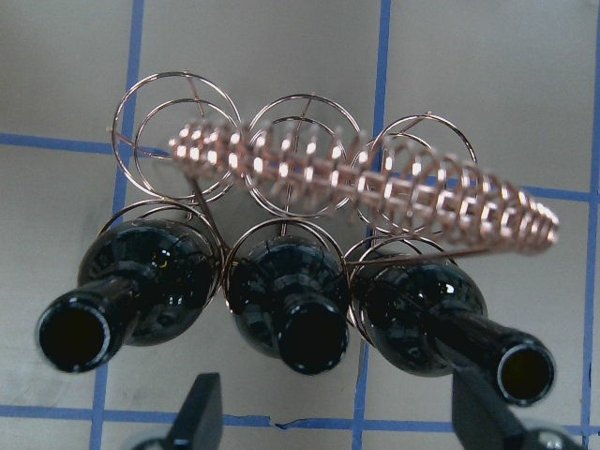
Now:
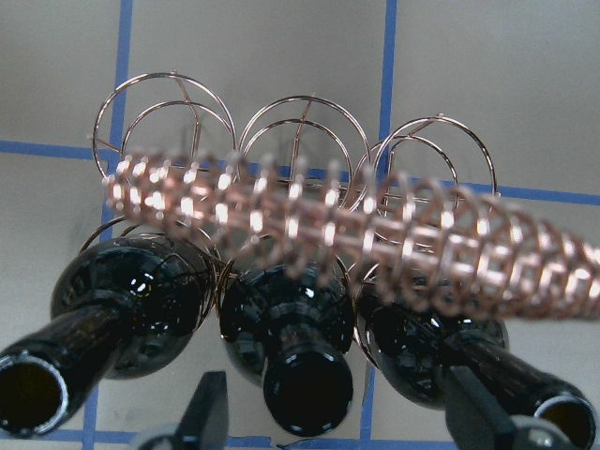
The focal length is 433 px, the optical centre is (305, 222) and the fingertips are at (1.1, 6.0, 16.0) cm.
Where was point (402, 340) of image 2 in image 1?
[392, 313]
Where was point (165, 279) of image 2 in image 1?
[180, 256]
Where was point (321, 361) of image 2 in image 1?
[322, 311]
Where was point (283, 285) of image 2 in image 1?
[285, 261]
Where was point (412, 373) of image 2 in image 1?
[402, 343]
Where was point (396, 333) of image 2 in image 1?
[386, 307]
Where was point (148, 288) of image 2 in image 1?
[165, 262]
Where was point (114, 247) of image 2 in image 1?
[133, 227]
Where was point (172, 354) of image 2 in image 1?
[184, 325]
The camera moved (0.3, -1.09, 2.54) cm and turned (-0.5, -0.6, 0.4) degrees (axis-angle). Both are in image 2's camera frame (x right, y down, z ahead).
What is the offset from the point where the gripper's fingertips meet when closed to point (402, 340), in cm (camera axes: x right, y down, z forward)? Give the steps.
In image 1: (392, 313)
Lens distortion: small
Without the rotation = (392, 313) rotated by (0.5, 0.6, -0.4) degrees = (397, 309)
Parallax in y = 309 − 340 = -31 px
Pixels from centre = 309 − 222 = 87 px
Depth = (focal length × move down − pixels from centre × move ahead) ÷ parallax = (433 × (-1.09) − 87 × 2.54) ÷ (-31) = (-471.97 − 220.98) ÷ (-31) = -692.95 ÷ (-31) = 22.4 cm
Right of the camera = (x − centre x) × depth ÷ focal length = (402 − 305) × 22.4 ÷ 433 = 5.0 cm
Down from the camera = (y − centre y) × depth ÷ focal length = (340 − 222) × 22.4 ÷ 433 = 6.1 cm
Offset = (right, down, depth) − fingertips = (5.0, 6.1, 22.4) − (1.1, 6.0, 16.0) = (3.9, 0.1, 6.4) cm
Between the fingers? no
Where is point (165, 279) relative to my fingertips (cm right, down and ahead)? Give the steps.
In image 1: (180, 256)
Lens distortion: small
Without the rotation = (180, 256) rotated by (0.5, 0.6, -0.4) degrees = (185, 253)
Parallax in y = 253 − 279 = -26 px
Pixels from centre = 253 − 222 = 31 px
Depth = (focal length × move down − pixels from centre × move ahead) ÷ parallax = (433 × (-1.09) − 31 × 2.54) ÷ (-26) = (-471.97 − 78.74) ÷ (-26) = -550.71 ÷ (-26) = 21.2 cm
Right of the camera = (x − centre x) × depth ÷ focal length = (165 − 305) × 21.2 ÷ 433 = -6.9 cm
Down from the camera = (y − centre y) × depth ÷ focal length = (279 − 222) × 21.2 ÷ 433 = 2.8 cm
Offset = (right, down, depth) − fingertips = (-6.9, 2.8, 21.2) − (1.1, 6.0, 16.0) = (-8.0, -3.2, 5.2) cm
Between the fingers? no
